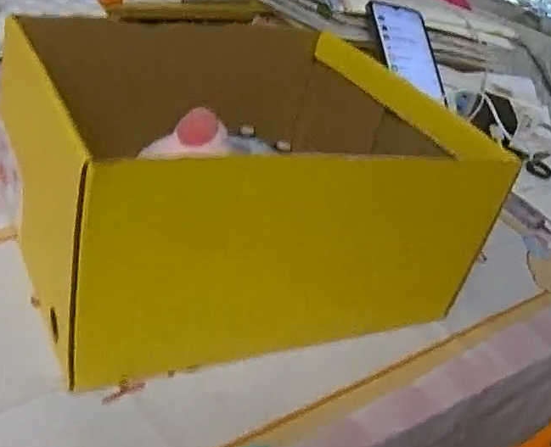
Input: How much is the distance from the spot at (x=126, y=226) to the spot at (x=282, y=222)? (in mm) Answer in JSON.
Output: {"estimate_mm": 71}
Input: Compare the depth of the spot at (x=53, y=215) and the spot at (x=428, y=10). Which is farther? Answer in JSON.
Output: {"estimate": "spot at (x=428, y=10)"}
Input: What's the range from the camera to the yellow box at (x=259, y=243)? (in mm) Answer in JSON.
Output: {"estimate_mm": 282}
